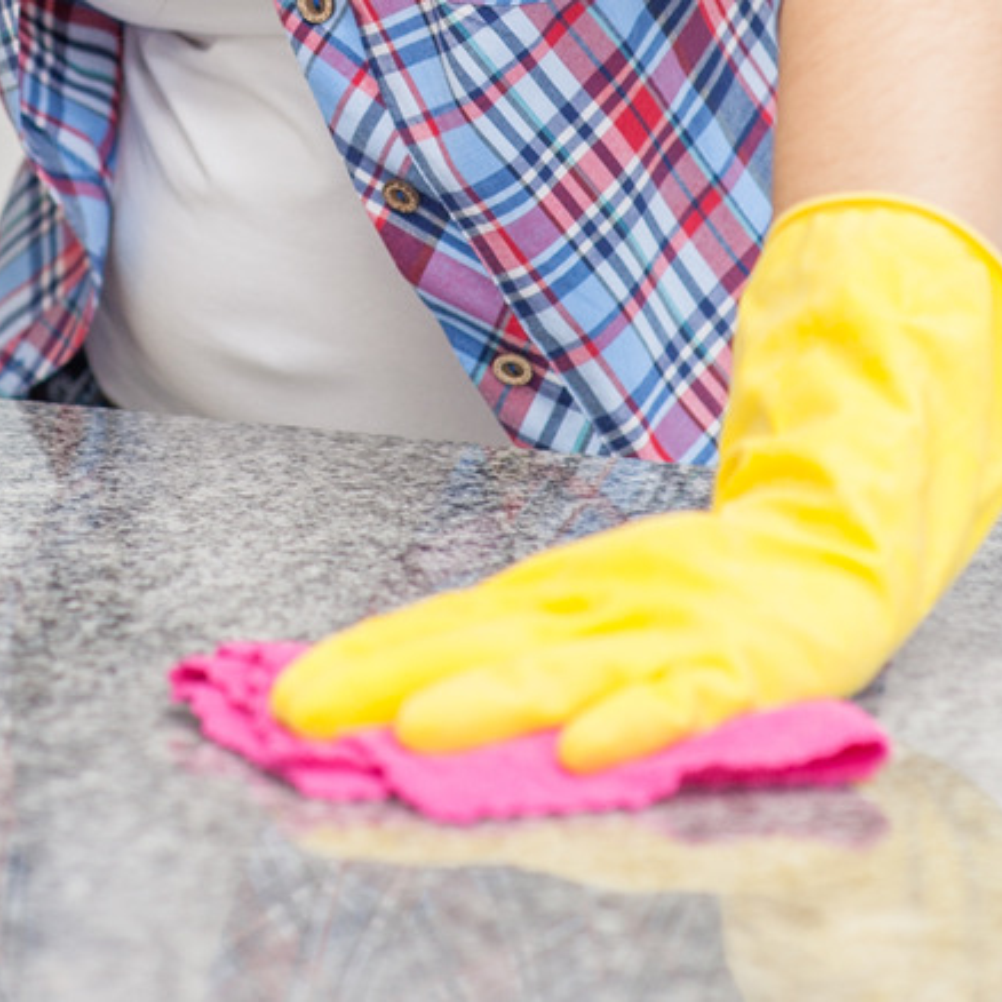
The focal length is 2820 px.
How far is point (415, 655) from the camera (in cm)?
80.2
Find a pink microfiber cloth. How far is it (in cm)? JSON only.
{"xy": [513, 760], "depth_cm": 77.8}
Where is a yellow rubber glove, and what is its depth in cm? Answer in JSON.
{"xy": [781, 531], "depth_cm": 87.3}
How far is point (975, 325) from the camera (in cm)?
90.8
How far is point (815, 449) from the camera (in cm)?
89.1
